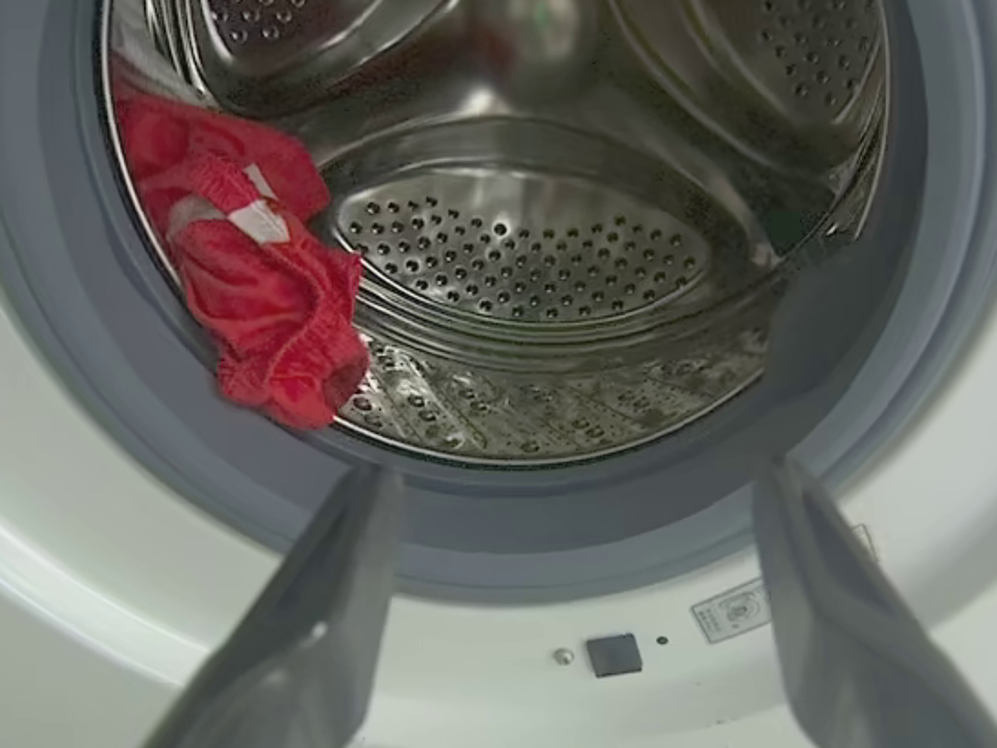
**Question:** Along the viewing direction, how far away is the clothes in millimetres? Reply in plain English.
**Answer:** Estimated at 393 millimetres.

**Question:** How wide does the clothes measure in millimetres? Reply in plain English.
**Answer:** It's about 63 millimetres across.

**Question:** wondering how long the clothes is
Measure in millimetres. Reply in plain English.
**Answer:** Estimated 162 millimetres.

